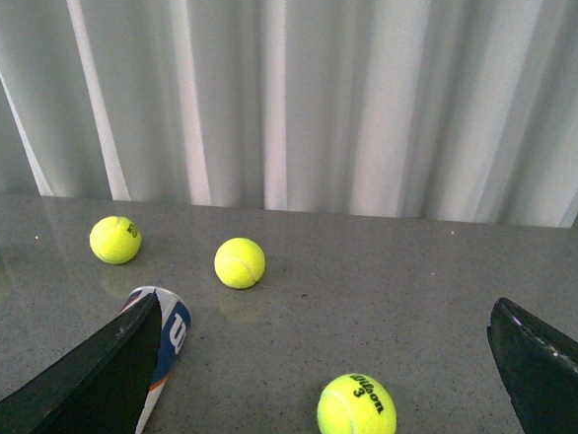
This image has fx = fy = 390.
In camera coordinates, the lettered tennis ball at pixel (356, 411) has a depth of 31 centimeters.
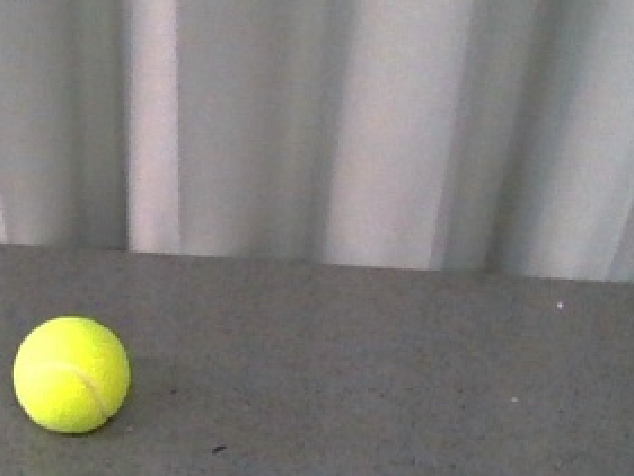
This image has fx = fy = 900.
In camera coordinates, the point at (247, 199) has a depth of 72 centimeters.
